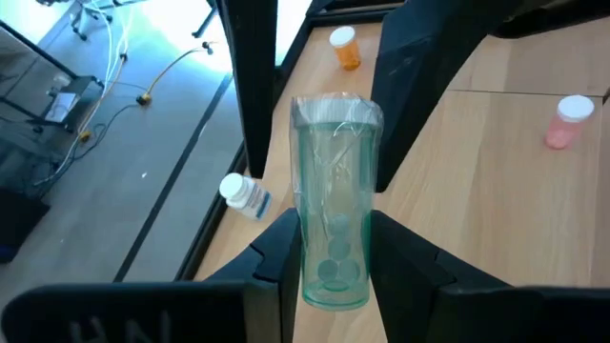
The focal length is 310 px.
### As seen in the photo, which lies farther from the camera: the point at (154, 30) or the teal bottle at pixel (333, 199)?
Depth comparison of the point at (154, 30) and the teal bottle at pixel (333, 199): the farther is the point at (154, 30).

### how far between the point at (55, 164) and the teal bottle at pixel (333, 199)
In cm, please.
A string stretched from the point at (55, 164) to the teal bottle at pixel (333, 199) would measure 322.3 cm.

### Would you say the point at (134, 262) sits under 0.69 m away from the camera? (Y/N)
N

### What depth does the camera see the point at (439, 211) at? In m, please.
The estimated depth of the point at (439, 211) from the camera is 0.355 m.

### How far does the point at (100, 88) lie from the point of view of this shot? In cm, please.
The camera is separated from the point at (100, 88) by 286.3 cm.

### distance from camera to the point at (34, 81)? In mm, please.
Relative to the camera, the point at (34, 81) sits at a depth of 3185 mm.

